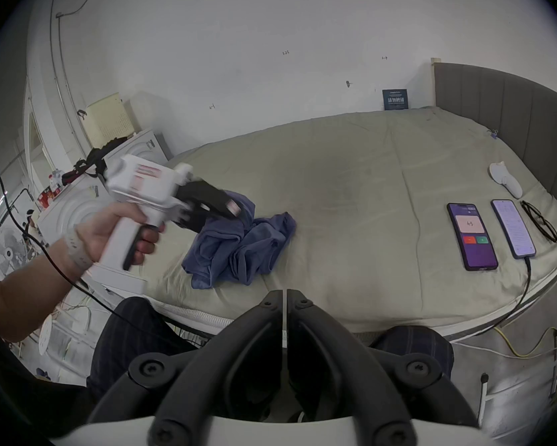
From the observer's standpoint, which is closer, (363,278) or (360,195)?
(363,278)

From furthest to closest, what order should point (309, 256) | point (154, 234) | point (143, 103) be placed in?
point (143, 103) → point (309, 256) → point (154, 234)

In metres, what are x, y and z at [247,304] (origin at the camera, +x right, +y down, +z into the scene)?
(-0.053, 0.137, 0.298)

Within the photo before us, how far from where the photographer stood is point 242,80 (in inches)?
40.49

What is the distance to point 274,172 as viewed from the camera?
1.953ft

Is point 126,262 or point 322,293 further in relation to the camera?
point 322,293

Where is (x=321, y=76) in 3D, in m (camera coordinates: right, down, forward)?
(0.266, -0.912, 0.925)

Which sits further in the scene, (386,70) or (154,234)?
(386,70)

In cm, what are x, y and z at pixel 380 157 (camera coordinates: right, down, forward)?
(30.5, -19.4, 49.1)

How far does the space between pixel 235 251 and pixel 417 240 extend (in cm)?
32.3

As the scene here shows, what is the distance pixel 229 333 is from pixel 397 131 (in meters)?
0.81

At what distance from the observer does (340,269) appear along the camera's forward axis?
0.30 m

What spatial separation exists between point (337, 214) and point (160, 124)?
5.864 feet

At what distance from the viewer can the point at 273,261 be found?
335 mm

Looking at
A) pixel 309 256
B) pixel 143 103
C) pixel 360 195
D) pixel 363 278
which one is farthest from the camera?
pixel 143 103

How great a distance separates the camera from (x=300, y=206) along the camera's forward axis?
0.44m

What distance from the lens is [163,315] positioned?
1.303 ft

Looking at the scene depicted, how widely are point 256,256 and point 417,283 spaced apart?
0.870 feet

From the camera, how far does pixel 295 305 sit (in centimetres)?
9.0

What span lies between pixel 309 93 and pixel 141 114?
1.58 meters

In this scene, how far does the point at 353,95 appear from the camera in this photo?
3.160 feet

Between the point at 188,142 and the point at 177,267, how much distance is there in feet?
4.74

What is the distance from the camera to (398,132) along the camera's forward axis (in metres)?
0.58
